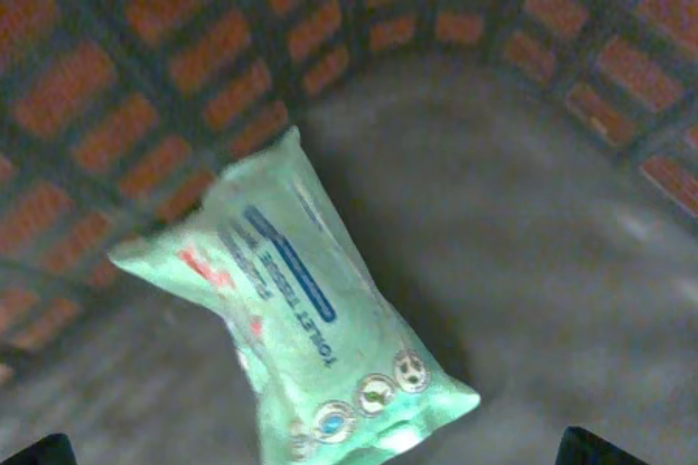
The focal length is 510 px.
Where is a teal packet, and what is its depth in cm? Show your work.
Location: (258, 258)
Edges: (208, 190), (378, 464)
Size in the image = sqrt((378 - 208)^2 + (464 - 190)^2) = 322 px
Real size: about 11.4 cm
Distance = focal length * real size / size in the image = 510 * 11.4 / 322 = 18.1 cm
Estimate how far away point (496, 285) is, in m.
0.193
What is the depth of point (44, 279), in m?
0.187
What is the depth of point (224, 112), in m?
0.175
